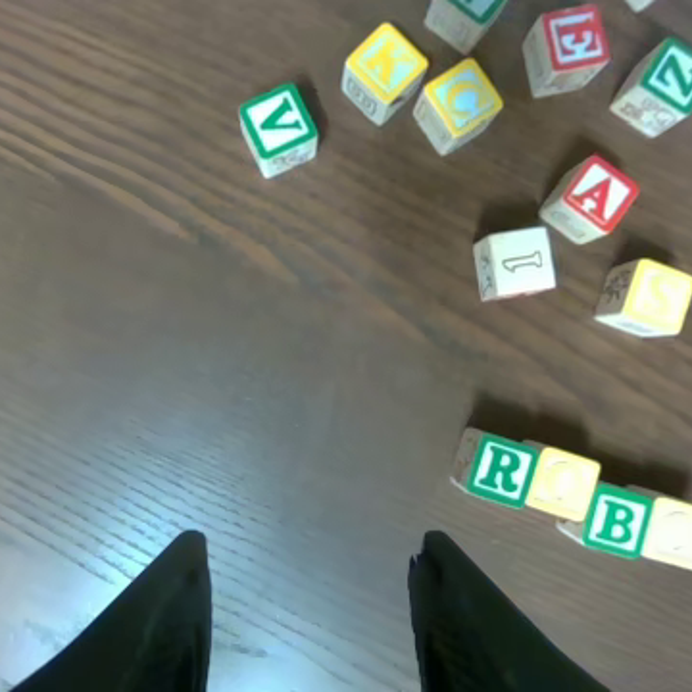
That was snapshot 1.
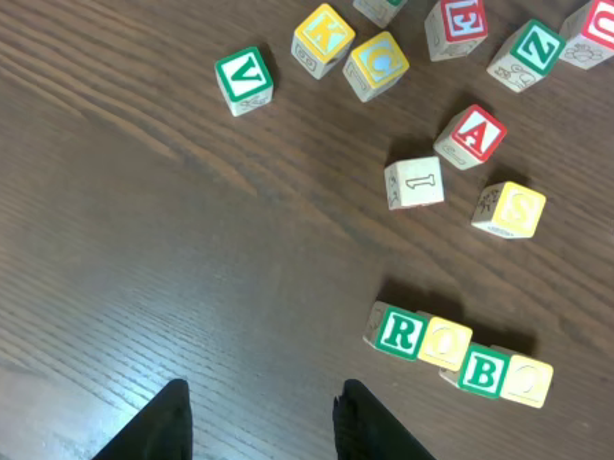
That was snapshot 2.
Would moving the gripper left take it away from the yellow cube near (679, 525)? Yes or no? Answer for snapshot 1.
Yes.
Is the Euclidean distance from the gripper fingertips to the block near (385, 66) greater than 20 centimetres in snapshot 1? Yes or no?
Yes.
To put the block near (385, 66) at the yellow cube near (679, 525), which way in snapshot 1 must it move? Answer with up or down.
Down.
